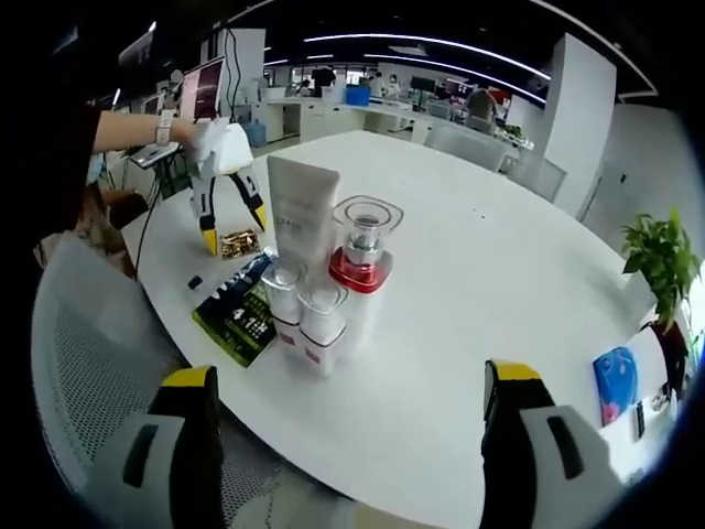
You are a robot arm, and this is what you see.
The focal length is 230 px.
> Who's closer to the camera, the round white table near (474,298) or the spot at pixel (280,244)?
spot at pixel (280,244)
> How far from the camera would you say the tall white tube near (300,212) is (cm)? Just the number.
14.6
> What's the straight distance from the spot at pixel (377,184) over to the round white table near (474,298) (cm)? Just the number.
37.1
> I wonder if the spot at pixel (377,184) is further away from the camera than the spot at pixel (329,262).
yep
